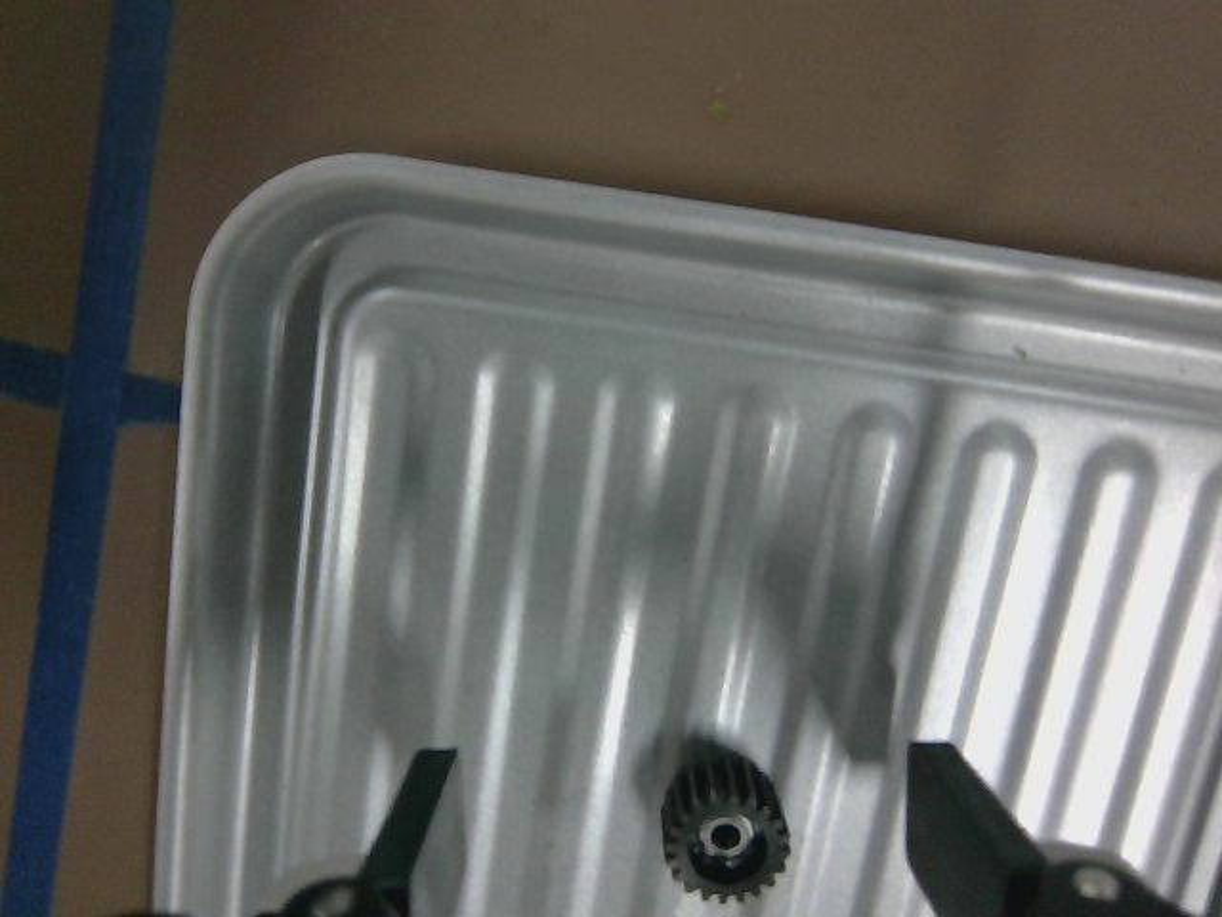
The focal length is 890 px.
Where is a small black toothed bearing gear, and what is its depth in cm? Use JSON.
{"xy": [722, 820], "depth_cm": 15.0}
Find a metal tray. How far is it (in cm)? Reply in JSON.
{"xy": [569, 478], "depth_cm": 15.0}
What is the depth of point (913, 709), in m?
0.15
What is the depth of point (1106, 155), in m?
0.14
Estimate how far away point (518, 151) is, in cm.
14.2
